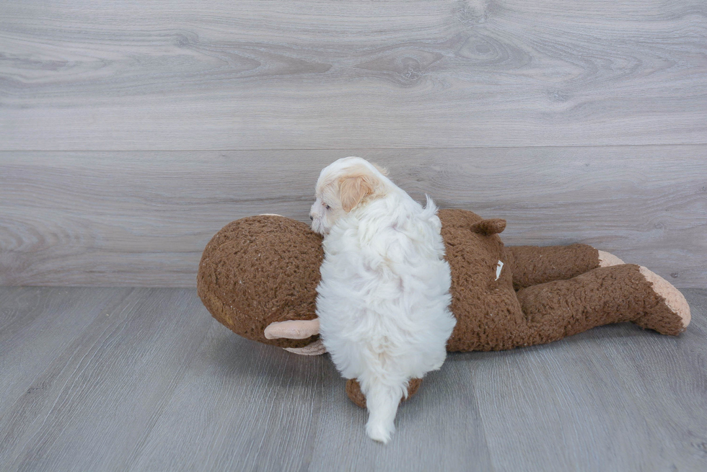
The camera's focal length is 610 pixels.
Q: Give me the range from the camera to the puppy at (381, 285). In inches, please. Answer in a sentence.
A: The camera is 22.0 inches from the puppy at (381, 285).
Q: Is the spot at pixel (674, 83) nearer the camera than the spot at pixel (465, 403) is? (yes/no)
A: No.
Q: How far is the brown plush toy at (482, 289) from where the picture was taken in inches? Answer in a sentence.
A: It's roughly 25.2 inches from the lens.
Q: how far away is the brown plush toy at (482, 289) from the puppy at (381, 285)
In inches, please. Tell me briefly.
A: Roughly 5.3 inches in a straight line.
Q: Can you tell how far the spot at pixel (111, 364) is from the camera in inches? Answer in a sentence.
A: I'd estimate 26.4 inches.
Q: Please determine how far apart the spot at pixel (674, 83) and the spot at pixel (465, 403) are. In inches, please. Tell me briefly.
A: Around 17.8 inches.
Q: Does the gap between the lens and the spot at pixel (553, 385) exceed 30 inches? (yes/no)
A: No.
